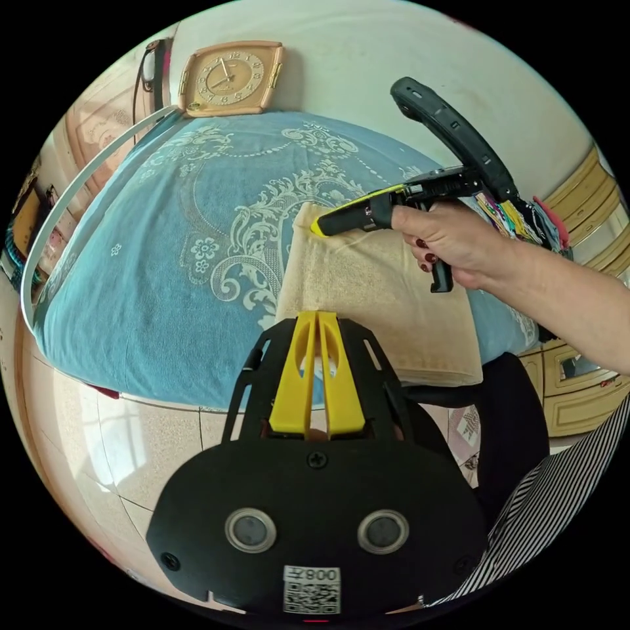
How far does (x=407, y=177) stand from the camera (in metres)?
0.780

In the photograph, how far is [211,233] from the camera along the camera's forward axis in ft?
1.343

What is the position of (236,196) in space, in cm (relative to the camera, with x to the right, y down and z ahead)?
(-26.0, -39.3, 46.6)

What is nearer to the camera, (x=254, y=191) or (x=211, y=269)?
(x=211, y=269)

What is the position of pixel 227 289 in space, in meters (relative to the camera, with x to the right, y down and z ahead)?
(-0.208, -0.074, 0.383)

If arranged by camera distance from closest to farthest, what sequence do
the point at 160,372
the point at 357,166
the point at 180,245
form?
the point at 160,372
the point at 180,245
the point at 357,166

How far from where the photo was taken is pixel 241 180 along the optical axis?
0.493 metres

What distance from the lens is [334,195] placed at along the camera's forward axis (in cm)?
56.2

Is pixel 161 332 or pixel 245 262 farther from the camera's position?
pixel 245 262

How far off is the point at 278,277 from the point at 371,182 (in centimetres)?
64.3

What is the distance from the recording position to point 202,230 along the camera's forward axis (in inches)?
15.91

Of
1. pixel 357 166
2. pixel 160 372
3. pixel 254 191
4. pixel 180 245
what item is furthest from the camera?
pixel 357 166

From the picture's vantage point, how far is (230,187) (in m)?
0.472

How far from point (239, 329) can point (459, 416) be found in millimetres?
2375

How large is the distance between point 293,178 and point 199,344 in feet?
2.043

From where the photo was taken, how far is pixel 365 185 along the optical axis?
25.05 inches

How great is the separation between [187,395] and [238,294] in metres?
0.248

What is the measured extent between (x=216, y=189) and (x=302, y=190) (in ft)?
0.956

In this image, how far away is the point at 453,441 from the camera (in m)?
1.453

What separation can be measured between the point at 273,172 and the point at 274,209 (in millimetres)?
226

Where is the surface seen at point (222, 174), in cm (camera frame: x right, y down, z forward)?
(-34.6, -52.6, 48.1)

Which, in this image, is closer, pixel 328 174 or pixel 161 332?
pixel 161 332

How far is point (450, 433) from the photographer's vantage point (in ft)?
4.845
